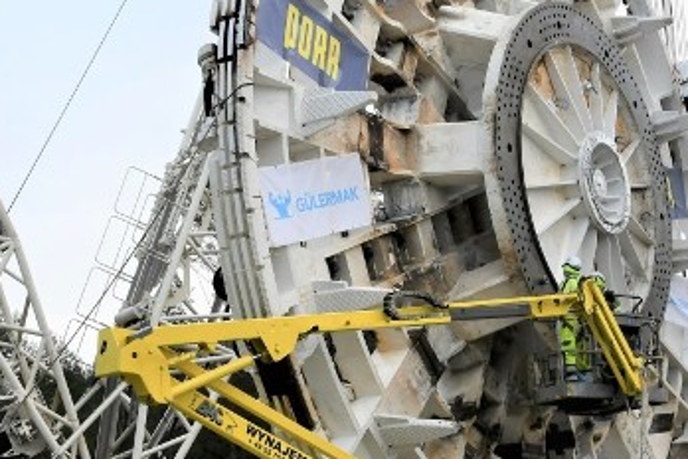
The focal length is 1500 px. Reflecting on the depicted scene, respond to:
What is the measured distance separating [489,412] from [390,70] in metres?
3.50

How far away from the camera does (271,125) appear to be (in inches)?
495

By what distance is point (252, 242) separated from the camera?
12.1m

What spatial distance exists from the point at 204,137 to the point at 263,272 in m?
1.78

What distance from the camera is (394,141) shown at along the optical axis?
14.2 metres

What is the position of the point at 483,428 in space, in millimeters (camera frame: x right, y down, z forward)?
(1369, 1946, 14832)

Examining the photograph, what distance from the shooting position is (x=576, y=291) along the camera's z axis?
1370 cm

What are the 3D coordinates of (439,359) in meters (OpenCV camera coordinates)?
(0.88, 1.19, 13.88)

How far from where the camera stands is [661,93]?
18402 mm

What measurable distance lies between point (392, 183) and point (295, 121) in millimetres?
1734

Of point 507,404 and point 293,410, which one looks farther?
point 507,404

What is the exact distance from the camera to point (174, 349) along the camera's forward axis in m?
11.5

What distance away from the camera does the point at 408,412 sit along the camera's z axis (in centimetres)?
1357

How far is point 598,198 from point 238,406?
5362 millimetres

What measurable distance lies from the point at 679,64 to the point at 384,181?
6.01 metres

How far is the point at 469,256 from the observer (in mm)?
14840

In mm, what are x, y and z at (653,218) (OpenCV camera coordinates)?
(3462, -122, 16773)

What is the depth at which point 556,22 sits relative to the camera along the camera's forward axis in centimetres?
1543

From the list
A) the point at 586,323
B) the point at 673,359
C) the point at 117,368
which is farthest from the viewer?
the point at 673,359

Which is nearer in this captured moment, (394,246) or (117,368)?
(117,368)

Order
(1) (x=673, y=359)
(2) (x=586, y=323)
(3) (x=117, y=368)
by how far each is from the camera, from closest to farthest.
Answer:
(3) (x=117, y=368), (2) (x=586, y=323), (1) (x=673, y=359)

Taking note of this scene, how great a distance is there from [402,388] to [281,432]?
2.04 metres

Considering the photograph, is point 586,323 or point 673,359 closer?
point 586,323
